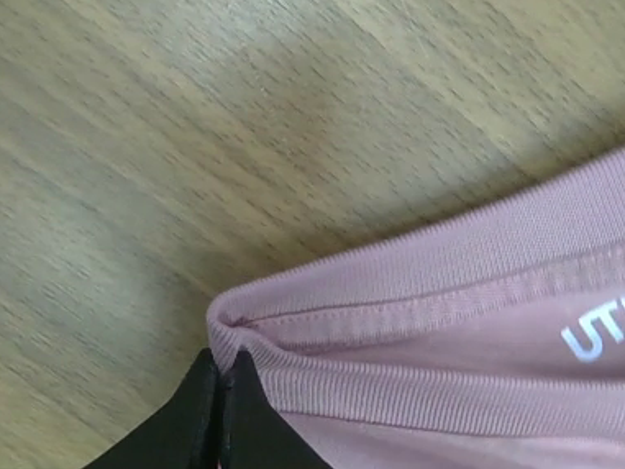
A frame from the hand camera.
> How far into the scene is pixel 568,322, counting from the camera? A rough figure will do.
Roughly 15 centimetres from the viewpoint.
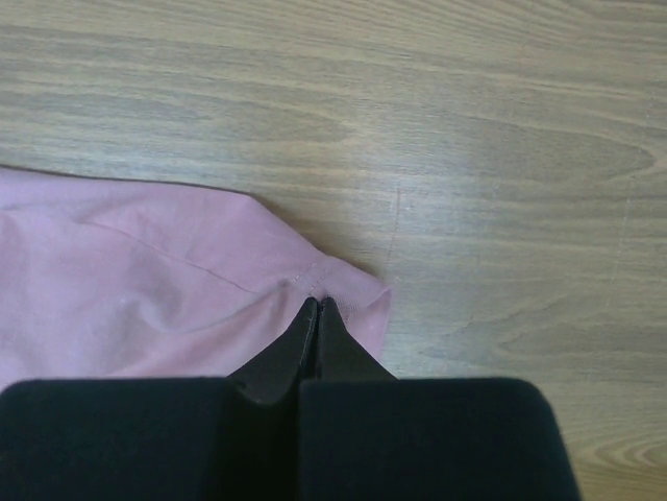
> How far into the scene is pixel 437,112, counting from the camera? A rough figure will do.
Roughly 19 centimetres from the viewpoint.
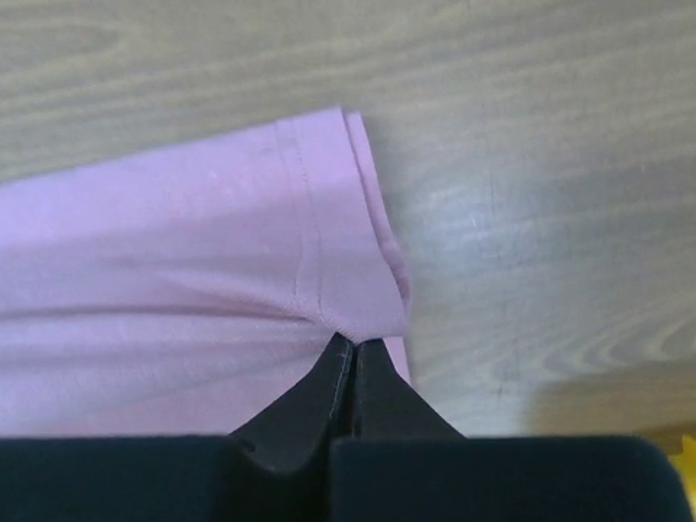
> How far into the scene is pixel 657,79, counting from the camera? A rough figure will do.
Roughly 23 centimetres from the viewpoint.
